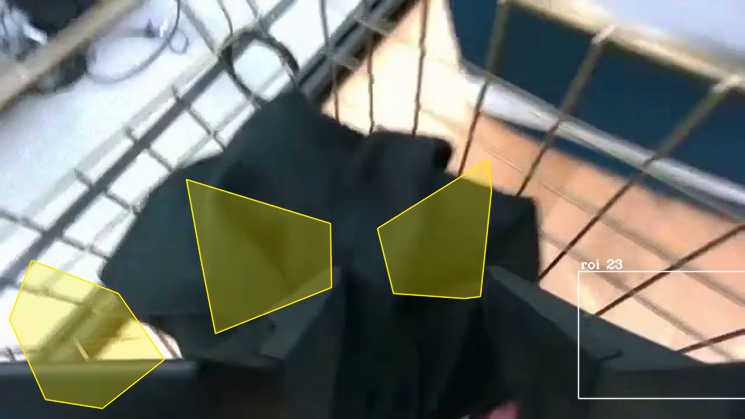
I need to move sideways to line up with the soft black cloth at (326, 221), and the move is 2.7 cm to the left.
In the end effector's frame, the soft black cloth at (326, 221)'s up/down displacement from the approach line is 1.0 cm up.
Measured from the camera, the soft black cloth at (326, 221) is 12.6 cm away.
